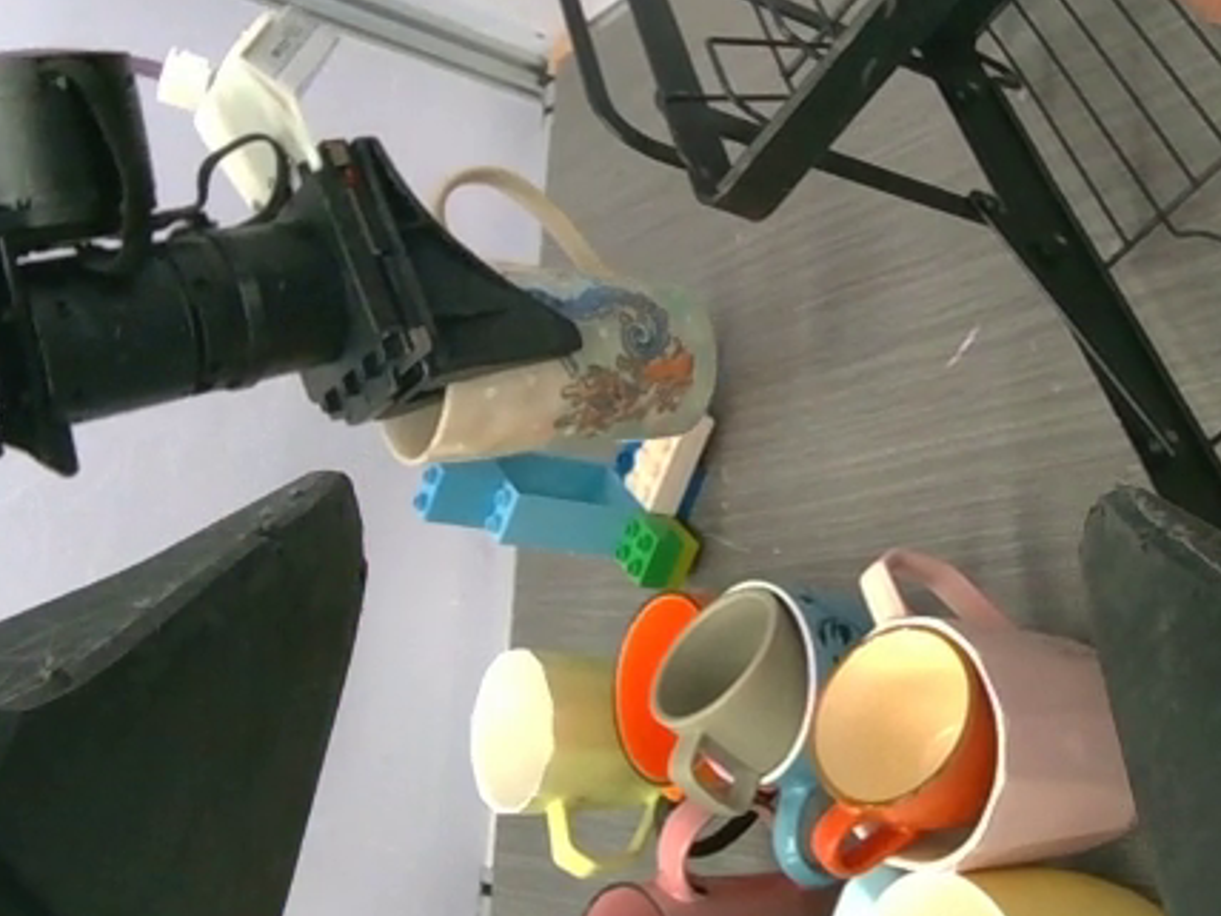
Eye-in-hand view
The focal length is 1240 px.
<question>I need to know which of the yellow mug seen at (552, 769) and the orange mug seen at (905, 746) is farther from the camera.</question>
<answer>The yellow mug.</answer>
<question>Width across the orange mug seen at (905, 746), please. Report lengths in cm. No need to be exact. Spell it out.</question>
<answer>Six centimetres.</answer>
